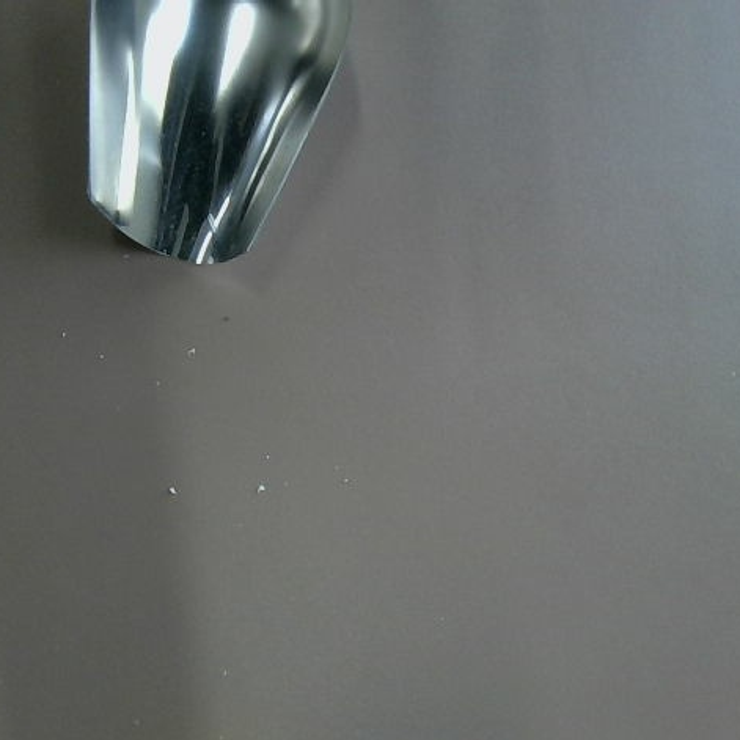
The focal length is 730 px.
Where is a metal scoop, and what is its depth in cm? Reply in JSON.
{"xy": [206, 87], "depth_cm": 28.9}
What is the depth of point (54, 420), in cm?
31.8
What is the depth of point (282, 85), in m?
0.29
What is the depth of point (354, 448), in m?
0.33
